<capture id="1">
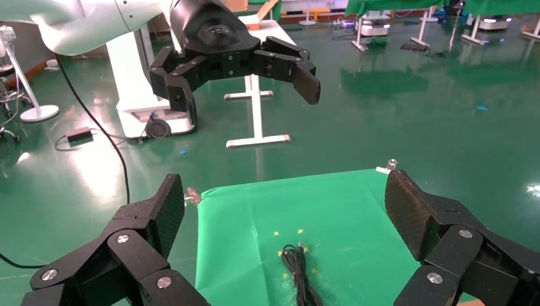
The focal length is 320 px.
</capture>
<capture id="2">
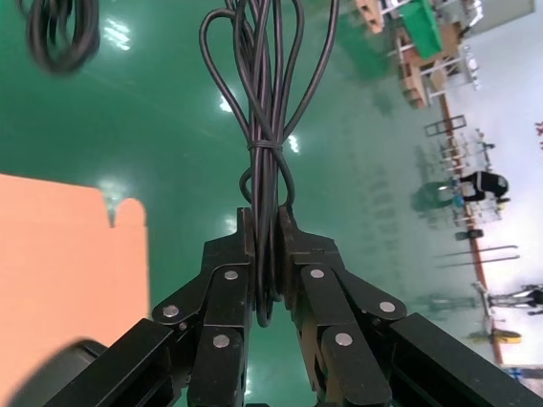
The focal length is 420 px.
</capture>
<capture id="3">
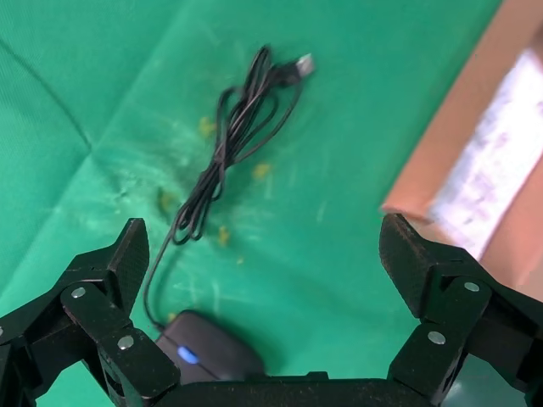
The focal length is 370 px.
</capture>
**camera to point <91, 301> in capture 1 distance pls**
91 millimetres.

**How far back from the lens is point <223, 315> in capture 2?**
96 millimetres.

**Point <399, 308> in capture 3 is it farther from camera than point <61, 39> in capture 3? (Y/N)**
Y.

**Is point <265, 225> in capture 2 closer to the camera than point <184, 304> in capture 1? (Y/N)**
N.

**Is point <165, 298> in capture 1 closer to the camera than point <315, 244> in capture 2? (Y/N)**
Y.

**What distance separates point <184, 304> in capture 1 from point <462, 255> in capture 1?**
76 millimetres.

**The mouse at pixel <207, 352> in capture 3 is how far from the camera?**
288 millimetres.

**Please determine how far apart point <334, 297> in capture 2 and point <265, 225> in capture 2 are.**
45 millimetres.

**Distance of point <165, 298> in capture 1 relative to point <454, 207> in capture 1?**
102 millimetres.

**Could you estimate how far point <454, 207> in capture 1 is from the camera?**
117 millimetres.

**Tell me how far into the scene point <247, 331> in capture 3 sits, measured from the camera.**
318 millimetres.

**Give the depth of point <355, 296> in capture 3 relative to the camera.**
370 millimetres.

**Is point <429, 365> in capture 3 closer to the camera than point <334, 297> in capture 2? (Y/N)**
Y.

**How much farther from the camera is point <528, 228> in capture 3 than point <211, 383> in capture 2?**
348 millimetres.

